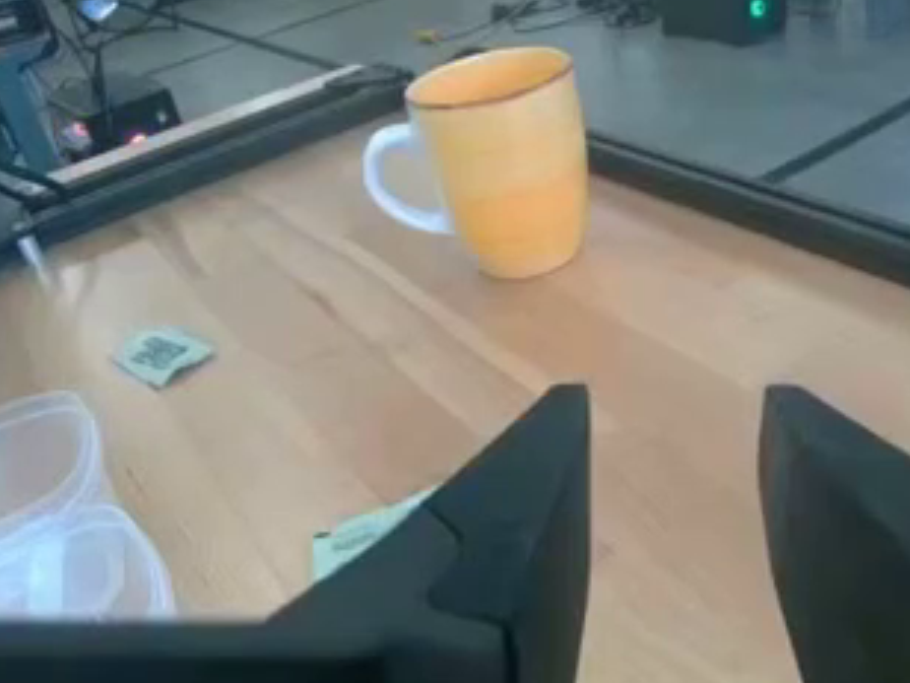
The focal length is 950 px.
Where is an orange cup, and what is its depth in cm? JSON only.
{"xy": [497, 128], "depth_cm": 46.5}
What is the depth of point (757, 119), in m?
3.19
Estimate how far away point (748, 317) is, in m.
0.45
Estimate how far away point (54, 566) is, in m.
0.32
